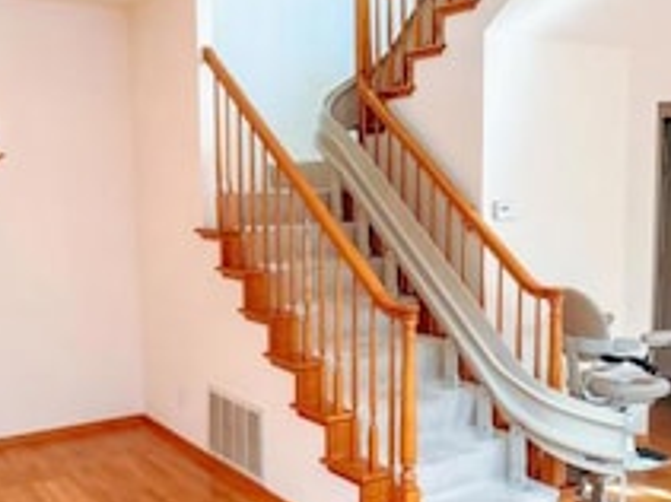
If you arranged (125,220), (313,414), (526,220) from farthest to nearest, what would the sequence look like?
(125,220)
(526,220)
(313,414)

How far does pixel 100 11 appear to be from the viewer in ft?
17.1

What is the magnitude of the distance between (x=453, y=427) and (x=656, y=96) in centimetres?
237

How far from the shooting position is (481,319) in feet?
13.4

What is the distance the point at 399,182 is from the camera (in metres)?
4.81

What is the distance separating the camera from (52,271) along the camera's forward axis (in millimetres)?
5110

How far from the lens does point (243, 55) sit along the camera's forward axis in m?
5.82

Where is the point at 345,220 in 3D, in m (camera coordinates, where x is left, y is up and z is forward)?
(-0.06, 0.17, 5.07)

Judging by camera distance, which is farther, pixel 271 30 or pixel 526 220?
pixel 271 30

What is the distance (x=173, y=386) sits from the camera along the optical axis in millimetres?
5094

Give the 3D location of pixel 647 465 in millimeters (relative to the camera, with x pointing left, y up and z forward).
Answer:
(-1652, -1144, 4405)

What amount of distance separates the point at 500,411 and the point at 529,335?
60 centimetres

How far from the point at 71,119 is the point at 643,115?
11.3 feet

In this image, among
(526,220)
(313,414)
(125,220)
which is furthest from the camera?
(125,220)

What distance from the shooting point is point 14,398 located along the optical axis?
5.03m

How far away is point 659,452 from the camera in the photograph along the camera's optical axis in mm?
4843

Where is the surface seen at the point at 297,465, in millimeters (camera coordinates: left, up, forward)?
(178, -1009, 3878)

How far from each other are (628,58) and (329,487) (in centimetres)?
305

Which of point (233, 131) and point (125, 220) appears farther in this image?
point (125, 220)

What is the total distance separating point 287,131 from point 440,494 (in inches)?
124

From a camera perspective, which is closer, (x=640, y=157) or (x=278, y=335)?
(x=278, y=335)

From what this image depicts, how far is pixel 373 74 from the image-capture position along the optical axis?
5078 mm

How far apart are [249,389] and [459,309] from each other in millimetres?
1140
